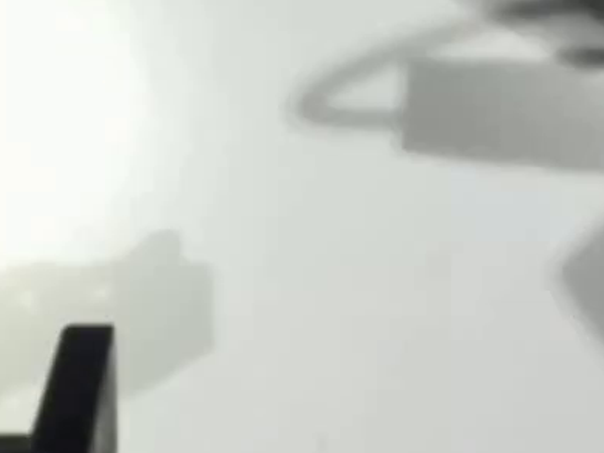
Input: Where along the depth axis is point (354, 105), counting from the camera? In millimetres, please. Number only.
Output: 395
Input: What's the camera's distance to point (458, 418)? In millimetres, please. Number only.
Output: 417
Input: Determine whether point (119, 127) is located at a distance greater than 730 mm from the camera. Reply YES or NO.
Output: NO.
Input: Distance between point (354, 105) and point (105, 234) please
In millimetres, please. Number only.
Output: 99
